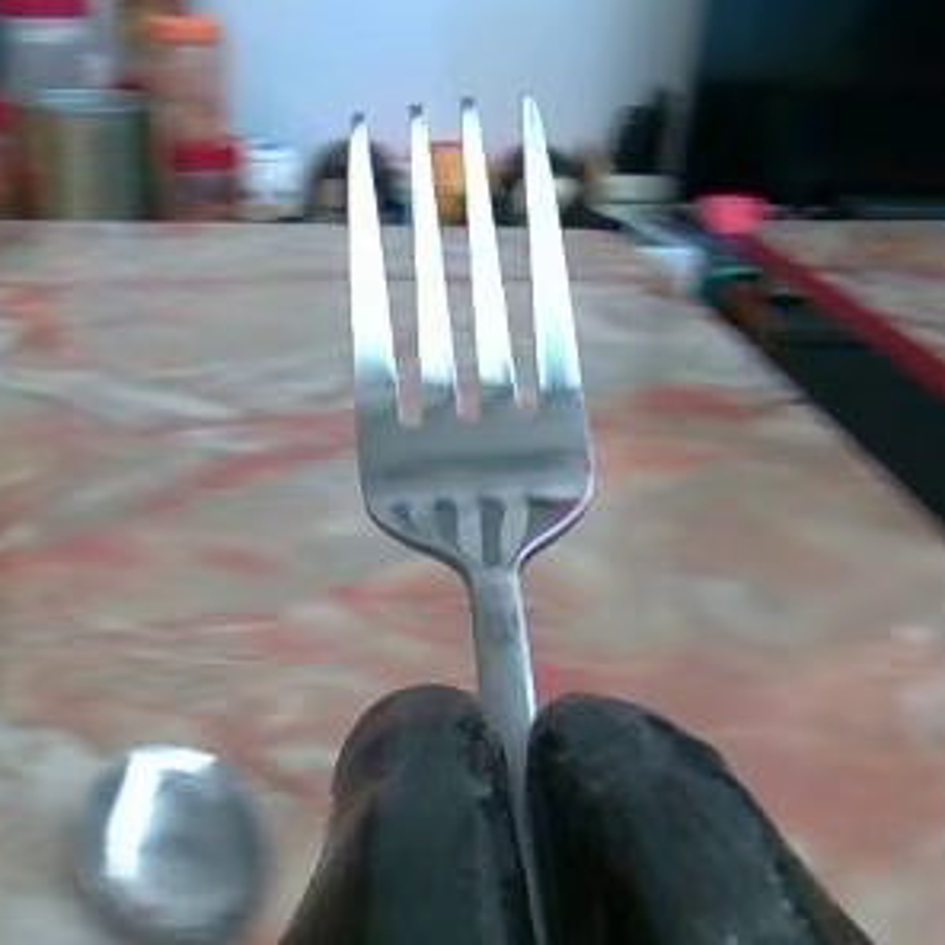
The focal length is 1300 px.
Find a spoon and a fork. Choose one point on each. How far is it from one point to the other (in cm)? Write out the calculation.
Spoon: pixel (170, 841), depth ≈ 27.4 cm
Fork: pixel (483, 480), depth ≈ 12.9 cm
Offset across the image ≈ 7.8 cm
Depth offset = 27.4 − 12.9 = 14.5 cm
Distance = √(offset across the image² + depth offset²) = √(7.8² + 14.5²) = 16.5 cm
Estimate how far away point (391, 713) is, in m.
0.094
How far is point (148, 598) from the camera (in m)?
0.407
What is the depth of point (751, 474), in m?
0.514
